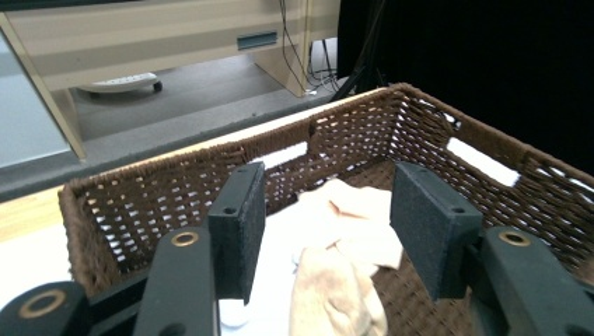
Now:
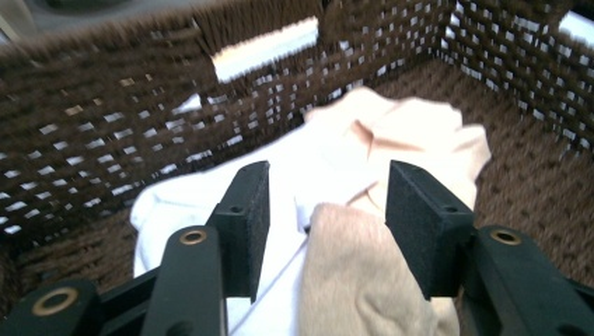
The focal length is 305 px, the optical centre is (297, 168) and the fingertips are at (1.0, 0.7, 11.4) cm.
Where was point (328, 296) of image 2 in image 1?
[307, 299]
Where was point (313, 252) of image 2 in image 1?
[299, 273]
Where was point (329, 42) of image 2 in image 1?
[313, 153]
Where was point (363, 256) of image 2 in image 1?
[327, 276]
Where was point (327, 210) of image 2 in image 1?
[308, 250]
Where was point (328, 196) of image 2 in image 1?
[309, 243]
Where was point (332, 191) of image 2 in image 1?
[312, 241]
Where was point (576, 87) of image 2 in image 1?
[463, 183]
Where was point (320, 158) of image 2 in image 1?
[306, 223]
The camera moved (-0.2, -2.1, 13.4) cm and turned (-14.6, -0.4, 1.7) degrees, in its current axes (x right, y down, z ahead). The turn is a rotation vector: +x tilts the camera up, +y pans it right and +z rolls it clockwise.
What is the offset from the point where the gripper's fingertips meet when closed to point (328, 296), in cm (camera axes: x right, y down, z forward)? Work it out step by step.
Same point in image 1: (307, 299)
Lens distortion: small
With the camera's turn undone = (307, 299) rotated by (14.6, 0.4, -1.7) degrees = (311, 214)
Disparity in y = 214 − 296 = -82 px
Pixels from centre = 214 − 168 = 46 px
Depth = (focal length × move down − pixels from centre × move ahead) ÷ disparity = (305 × (-2.1) − 46 × 13.4) ÷ (-82) = (-640.5 − 616.4) ÷ (-82) = -1256.9 ÷ (-82) = 15.3 cm
Right of the camera = (x − centre x) × depth ÷ focal length = (328 − 297) × 15.3 ÷ 305 = 1.6 cm
Down from the camera = (y − centre y) × depth ÷ focal length = (296 − 168) × 15.3 ÷ 305 = 6.4 cm
From the fingertips = (right, down, depth) − fingertips = (1.6, 6.4, 15.3) − (1.0, 0.7, 11.4) = (0.6, 5.7, 3.9) cm
Between the fingers? no
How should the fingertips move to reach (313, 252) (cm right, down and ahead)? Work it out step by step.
Same point in image 1: (299, 273)
Lens distortion: small
With the camera's turn undone = (299, 273) rotated by (14.6, 0.4, -1.7) degrees = (303, 191)
Disparity in y = 191 − 252 = -61 px
Pixels from centre = 191 − 168 = 23 px
Depth = (focal length × move down − pixels from centre × move ahead) ÷ disparity = (305 × (-2.1) − 23 × 13.4) ÷ (-61) = (-640.5 − 308.2) ÷ (-61) = -948.7 ÷ (-61) = 15.6 cm
Right of the camera = (x − centre x) × depth ÷ focal length = (313 − 297) × 15.6 ÷ 305 = 0.8 cm
Down from the camera = (y − centre y) × depth ÷ focal length = (252 − 168) × 15.6 ÷ 305 = 4.3 cm
From the fingertips = (right, down, depth) − fingertips = (0.8, 4.3, 15.6) − (1.0, 0.7, 11.4) = (-0.2, 3.6, 4.2) cm
Between the fingers? no
